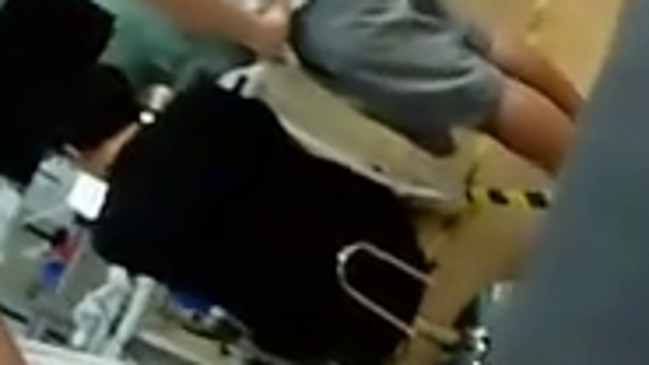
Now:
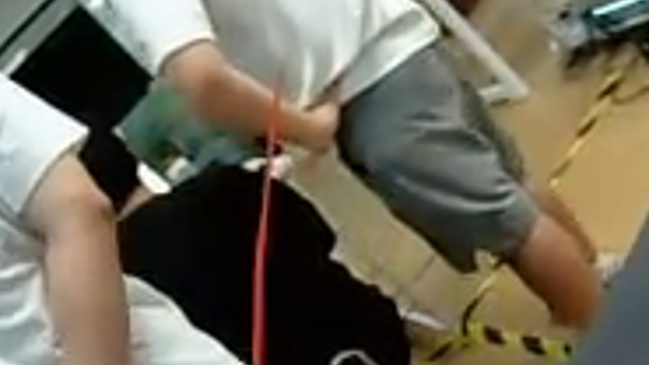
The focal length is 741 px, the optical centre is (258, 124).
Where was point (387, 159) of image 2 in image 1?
[346, 57]
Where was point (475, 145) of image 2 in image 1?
[429, 29]
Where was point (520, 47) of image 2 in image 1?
out of view
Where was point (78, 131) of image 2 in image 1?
moved
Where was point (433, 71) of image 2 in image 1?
out of view
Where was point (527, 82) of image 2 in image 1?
out of view
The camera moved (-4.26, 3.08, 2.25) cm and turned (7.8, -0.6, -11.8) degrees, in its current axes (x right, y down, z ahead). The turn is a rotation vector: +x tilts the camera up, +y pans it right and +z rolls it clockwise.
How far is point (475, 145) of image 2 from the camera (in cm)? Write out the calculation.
Same point in image 1: (429, 29)
Lens distortion: too large to triangulate
Estimated depth ~ 127.4 cm
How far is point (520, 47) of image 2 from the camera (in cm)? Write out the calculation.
Same point in image 1: out of view, so can't triangulate
Estimated depth ~ 334.5 cm
